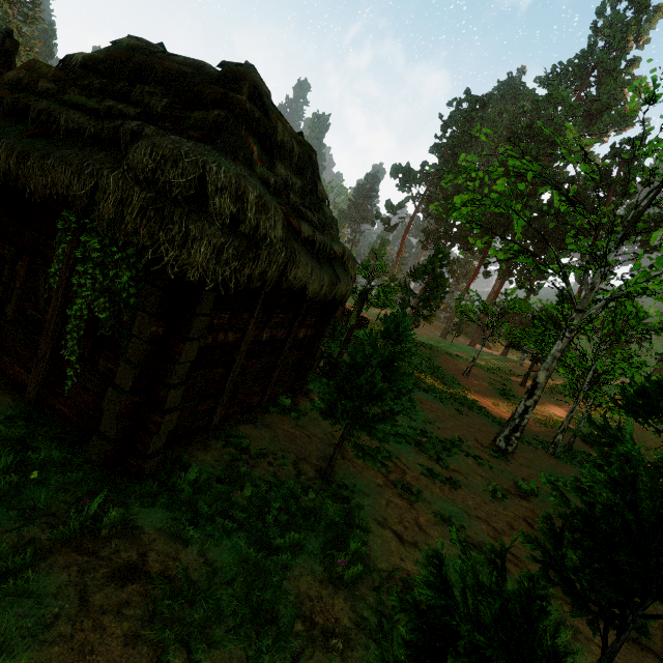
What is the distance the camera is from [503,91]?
2504 inches

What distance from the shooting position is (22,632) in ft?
9.16

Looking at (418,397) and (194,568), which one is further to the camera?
(418,397)

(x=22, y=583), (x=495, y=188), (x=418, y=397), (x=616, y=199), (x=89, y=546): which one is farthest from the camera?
(x=616, y=199)

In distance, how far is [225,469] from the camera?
230 inches

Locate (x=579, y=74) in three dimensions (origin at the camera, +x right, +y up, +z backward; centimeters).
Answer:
(4100, 4254, -5478)

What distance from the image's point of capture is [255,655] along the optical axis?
334 cm

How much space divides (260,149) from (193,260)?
2.65m

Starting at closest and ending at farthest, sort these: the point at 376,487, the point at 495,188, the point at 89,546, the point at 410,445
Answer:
1. the point at 89,546
2. the point at 376,487
3. the point at 410,445
4. the point at 495,188

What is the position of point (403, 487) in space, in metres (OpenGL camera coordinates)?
(1.72, -3.72, -7.91)

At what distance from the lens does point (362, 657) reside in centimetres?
381

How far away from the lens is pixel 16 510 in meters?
3.70

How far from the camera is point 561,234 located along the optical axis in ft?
126

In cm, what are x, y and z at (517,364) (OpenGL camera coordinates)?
(2158, -379, -3847)

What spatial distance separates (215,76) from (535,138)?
49469mm

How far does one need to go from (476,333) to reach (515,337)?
92.0 feet

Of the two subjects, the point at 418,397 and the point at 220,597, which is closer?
the point at 220,597

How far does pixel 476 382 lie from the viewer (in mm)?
24938

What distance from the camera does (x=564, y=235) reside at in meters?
39.2

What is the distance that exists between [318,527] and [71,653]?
329 cm

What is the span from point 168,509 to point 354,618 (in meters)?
2.84

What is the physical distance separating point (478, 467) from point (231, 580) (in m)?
9.40

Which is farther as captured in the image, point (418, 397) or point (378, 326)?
point (378, 326)
